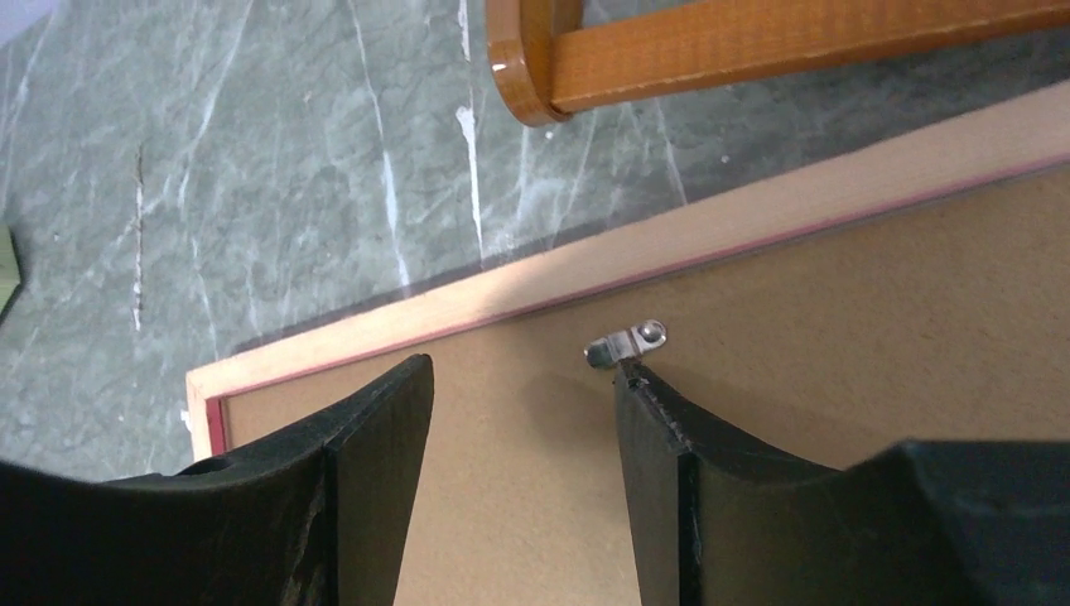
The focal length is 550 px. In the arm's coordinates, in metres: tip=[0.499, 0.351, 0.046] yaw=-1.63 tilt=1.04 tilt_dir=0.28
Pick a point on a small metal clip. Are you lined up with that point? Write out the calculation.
Small metal clip: at (622, 346)
Going straight down, the gripper lands at: (560, 366)
Gap right in the picture ≈ 0.020 m
Gap up in the picture ≈ 0.006 m
Picture right, in the arm's axes = (cos(yaw), sin(yaw)) = (cos(-1.63), sin(-1.63)) = (-0.059, -0.998)
Picture up, in the arm's axes = (-sin(yaw), cos(yaw)) = (0.998, -0.059)
Move = gap right * picture right + gap up * picture up = 0.020 * (-0.059, -0.998) + 0.006 * (0.998, -0.059) = (0.005, -0.020) m
Target = tip + move = (0.499, 0.351) + (0.005, -0.020) = (0.504, 0.331) m
Length of the move = sqrt(0.005^2 + (-0.020)^2) = 0.021 m
Lined up (within 0.02 m)? 0.021 >= 0.02, so no
